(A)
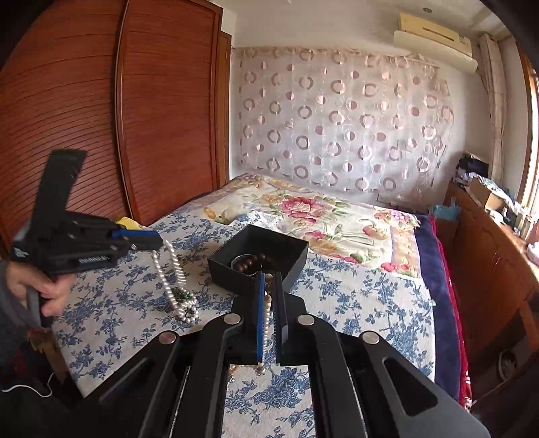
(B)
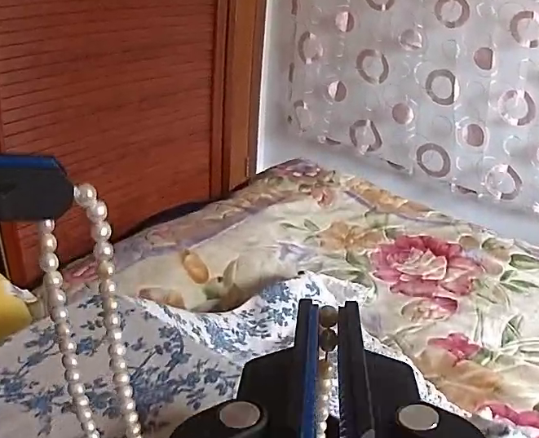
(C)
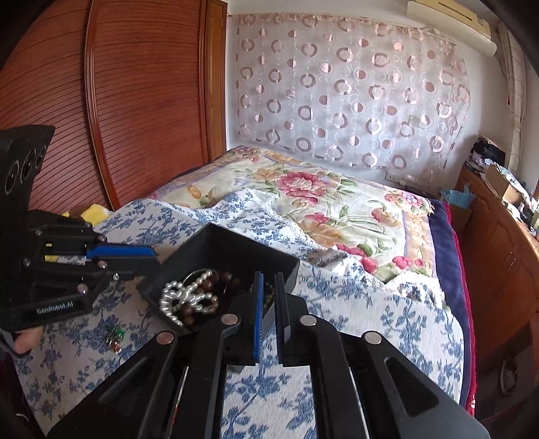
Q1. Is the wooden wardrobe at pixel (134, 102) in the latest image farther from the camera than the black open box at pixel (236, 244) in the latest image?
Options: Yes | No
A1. Yes

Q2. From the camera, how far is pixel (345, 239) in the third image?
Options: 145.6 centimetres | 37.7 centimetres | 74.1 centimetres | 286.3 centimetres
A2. 74.1 centimetres

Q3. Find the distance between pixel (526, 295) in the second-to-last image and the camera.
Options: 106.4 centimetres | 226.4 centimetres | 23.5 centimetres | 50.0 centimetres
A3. 106.4 centimetres

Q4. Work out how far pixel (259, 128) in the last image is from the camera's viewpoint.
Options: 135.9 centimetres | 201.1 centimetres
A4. 201.1 centimetres

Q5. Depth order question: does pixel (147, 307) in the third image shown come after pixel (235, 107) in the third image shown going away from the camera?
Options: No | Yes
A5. No

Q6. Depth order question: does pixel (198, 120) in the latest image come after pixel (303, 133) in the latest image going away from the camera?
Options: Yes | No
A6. No

